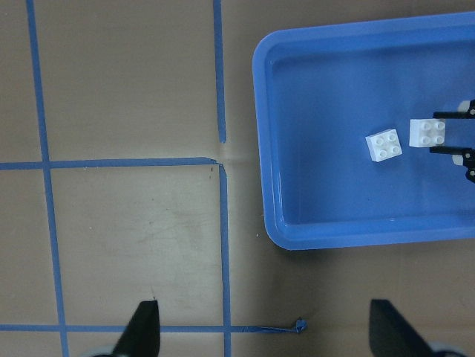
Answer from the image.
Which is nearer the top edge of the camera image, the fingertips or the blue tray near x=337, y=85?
the blue tray near x=337, y=85

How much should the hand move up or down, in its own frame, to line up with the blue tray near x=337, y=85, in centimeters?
up 14.8 centimeters

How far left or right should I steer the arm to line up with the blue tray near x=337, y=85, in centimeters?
right 11.2 centimeters

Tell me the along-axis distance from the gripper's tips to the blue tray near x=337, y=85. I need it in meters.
0.292 meters

